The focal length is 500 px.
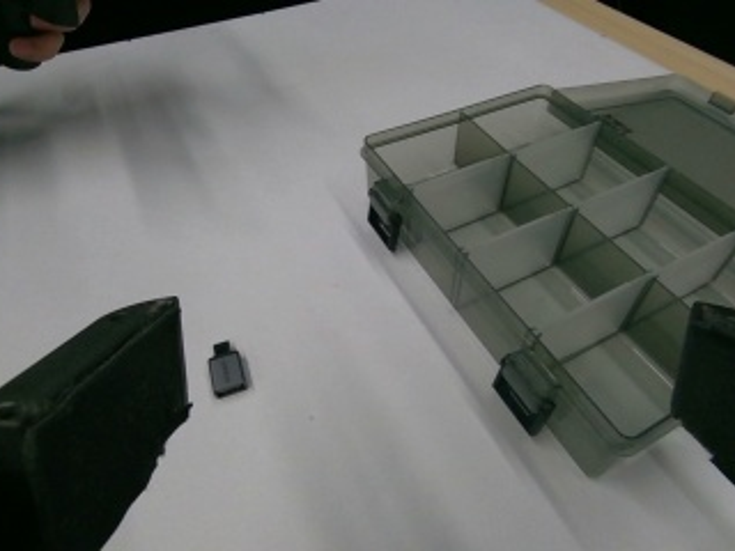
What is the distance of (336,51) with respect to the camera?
43.5 centimetres

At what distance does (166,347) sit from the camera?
0.258ft

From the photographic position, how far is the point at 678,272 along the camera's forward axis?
0.721 ft

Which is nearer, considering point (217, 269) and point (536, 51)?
point (217, 269)

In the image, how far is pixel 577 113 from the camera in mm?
295

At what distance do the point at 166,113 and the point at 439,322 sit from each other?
0.272 m

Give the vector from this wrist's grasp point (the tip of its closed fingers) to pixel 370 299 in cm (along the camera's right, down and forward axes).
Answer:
(-0.9, 0.6, 14.3)

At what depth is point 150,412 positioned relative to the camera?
2.95 inches

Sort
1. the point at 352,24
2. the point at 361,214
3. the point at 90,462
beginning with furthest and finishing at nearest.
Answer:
1. the point at 352,24
2. the point at 361,214
3. the point at 90,462

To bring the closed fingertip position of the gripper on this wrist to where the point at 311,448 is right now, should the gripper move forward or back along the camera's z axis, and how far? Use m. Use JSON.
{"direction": "forward", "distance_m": 0.094}

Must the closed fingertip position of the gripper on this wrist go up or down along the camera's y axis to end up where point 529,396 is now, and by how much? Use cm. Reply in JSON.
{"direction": "down", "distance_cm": 4.0}

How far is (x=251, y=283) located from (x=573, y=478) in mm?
176

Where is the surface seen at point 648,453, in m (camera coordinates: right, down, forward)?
(0.114, 0.072, 0.198)

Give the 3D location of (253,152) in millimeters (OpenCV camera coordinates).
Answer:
(-77, -84, 342)

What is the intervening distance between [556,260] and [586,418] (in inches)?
4.16

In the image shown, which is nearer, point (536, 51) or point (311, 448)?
point (311, 448)

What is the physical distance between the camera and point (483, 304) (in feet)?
0.699

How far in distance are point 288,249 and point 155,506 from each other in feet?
0.462

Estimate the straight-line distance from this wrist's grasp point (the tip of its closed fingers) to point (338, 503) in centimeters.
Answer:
11.5

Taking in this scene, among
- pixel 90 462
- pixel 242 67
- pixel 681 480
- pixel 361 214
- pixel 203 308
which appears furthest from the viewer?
pixel 242 67

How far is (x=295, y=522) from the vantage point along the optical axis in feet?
0.615

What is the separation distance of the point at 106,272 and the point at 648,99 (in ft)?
1.233

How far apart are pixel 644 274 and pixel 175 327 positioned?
195 mm

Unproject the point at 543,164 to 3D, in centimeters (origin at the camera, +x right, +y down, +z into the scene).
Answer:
(10.0, -6.3, 28.1)

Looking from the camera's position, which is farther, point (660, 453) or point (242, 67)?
point (242, 67)

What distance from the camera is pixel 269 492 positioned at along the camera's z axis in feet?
0.641

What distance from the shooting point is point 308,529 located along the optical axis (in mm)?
186
